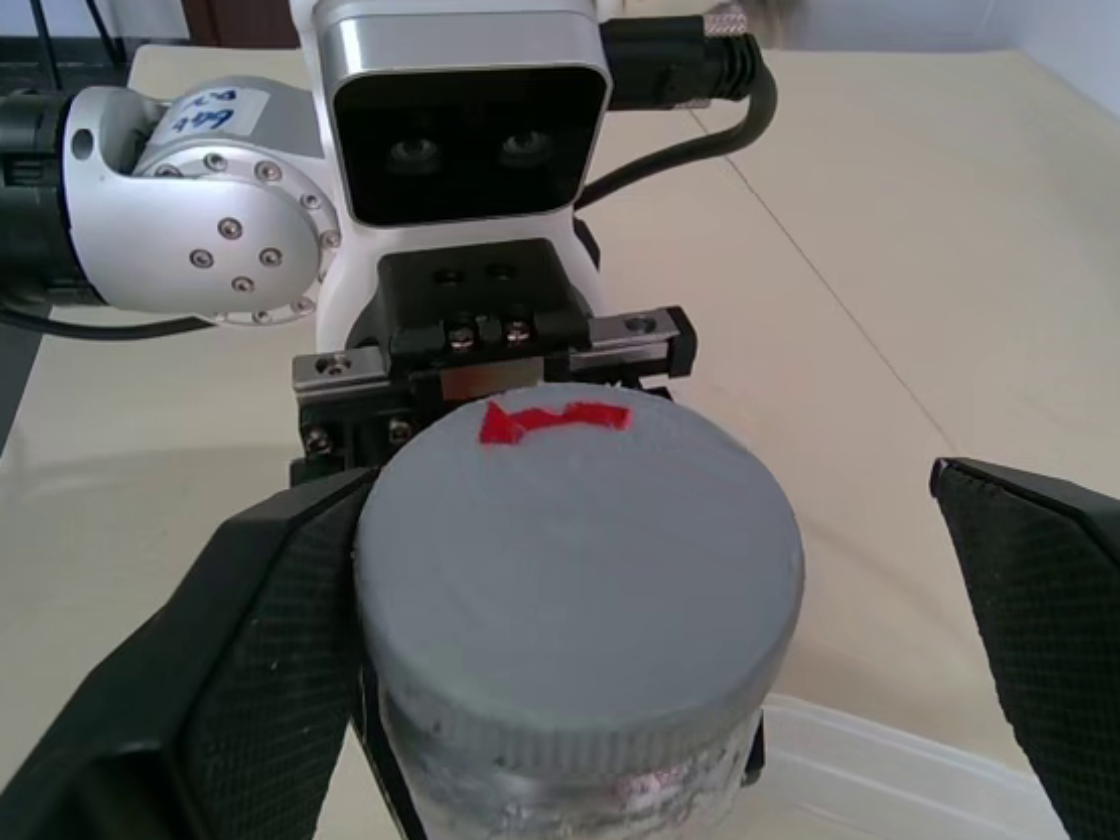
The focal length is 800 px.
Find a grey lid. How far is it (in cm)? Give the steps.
Position in the image: (581, 591)
Opposite edges: (357, 581), (802, 581)
Apparent span = 802 - 357 = 445 px
Physical span ~ 4.4 cm
Distance = focal length * physical span / apparent span = 800 * 4.4 / 445 = 7.9 cm
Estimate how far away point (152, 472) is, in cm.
30.1
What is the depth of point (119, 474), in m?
0.298
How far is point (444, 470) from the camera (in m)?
0.087
